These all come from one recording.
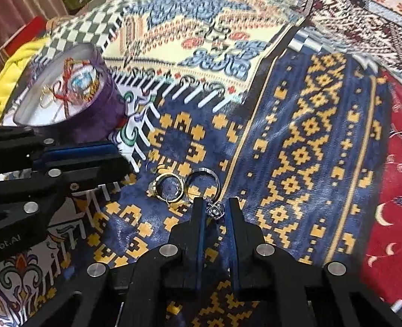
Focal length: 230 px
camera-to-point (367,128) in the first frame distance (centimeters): 11
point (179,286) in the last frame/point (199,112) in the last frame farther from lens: point (199,112) in the last frame
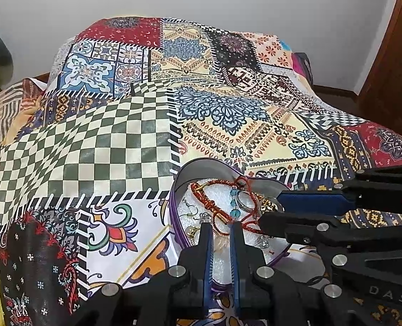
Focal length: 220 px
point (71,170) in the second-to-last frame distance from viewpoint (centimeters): 11
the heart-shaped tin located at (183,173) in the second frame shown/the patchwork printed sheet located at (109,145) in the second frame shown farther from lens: patchwork printed sheet
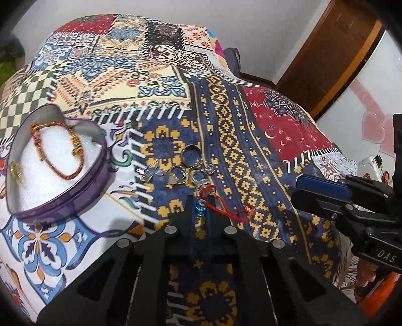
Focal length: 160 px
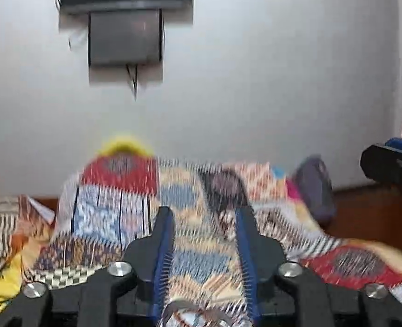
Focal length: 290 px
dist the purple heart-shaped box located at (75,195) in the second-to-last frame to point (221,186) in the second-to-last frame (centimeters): 12
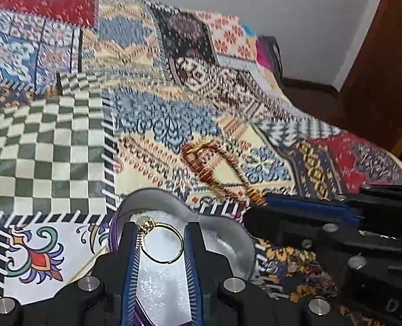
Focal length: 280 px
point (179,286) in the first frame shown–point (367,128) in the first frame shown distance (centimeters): 13
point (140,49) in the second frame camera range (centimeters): 50
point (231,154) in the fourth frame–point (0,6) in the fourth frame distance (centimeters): 171
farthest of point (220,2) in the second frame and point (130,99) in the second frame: point (220,2) in the second frame
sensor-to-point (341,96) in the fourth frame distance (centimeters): 179
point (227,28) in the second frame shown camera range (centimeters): 123
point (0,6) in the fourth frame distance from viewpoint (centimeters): 118
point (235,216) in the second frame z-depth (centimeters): 15
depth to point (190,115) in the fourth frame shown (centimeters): 163
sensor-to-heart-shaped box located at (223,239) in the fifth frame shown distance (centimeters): 20
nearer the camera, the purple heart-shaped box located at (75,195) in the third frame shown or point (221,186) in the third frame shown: purple heart-shaped box located at (75,195) in the third frame shown
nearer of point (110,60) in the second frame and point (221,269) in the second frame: point (221,269) in the second frame
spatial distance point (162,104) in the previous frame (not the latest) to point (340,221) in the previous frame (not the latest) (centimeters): 138
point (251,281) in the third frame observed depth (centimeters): 4
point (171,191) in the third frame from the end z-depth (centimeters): 12
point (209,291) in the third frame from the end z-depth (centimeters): 8
